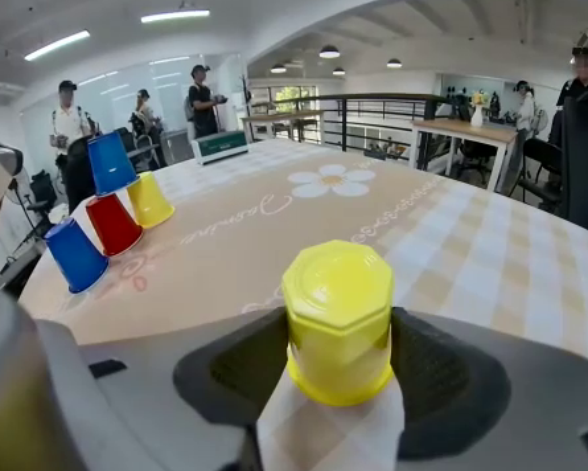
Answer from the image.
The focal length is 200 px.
Pixel [434, 249]: less than 0.07 m from camera? Nope.
what is distance of pixel [229, 85] to the camera
Give it in m. Number only. 3.77
Can you tell how far pixel [279, 39] is from the camera? Give it in m. Number only. 2.67
Tell me how far into the scene pixel [423, 177] sits, measured from the camera. Give it in m. Number only. 0.33
is the camera less than 6 m away from pixel [159, 146] Yep.
